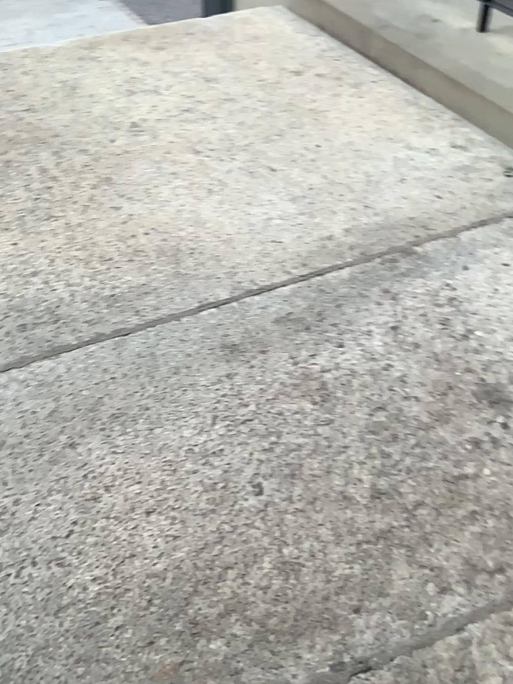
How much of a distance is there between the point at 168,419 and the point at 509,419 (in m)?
0.84

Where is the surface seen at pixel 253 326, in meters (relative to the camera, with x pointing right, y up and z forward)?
(-0.01, 0.04, 2.14)

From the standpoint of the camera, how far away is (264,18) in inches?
167

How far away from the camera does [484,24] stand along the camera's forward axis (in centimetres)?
341

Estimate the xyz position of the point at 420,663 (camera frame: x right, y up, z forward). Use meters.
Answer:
(0.30, -0.59, 1.39)

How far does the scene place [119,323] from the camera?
2.16 meters

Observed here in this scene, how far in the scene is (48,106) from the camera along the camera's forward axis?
3342 millimetres

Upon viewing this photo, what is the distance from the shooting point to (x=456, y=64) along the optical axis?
320 centimetres

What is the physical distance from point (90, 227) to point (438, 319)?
3.96ft

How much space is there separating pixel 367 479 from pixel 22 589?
0.77m

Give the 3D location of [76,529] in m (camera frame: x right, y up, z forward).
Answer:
(-0.39, -0.40, 1.63)

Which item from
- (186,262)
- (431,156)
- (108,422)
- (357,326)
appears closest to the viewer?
(108,422)

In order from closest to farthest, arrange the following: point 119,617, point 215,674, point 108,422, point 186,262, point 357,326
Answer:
1. point 215,674
2. point 119,617
3. point 108,422
4. point 357,326
5. point 186,262

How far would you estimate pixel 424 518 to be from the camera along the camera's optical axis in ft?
5.39

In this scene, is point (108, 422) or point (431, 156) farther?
point (431, 156)

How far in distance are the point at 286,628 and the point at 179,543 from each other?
297 mm

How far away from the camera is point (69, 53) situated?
3.88 metres

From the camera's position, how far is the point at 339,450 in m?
1.79

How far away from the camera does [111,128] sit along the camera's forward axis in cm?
315

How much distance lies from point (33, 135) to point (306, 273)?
1.49 metres

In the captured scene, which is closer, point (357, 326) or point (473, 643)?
point (473, 643)

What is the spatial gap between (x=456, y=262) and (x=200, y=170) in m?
1.05
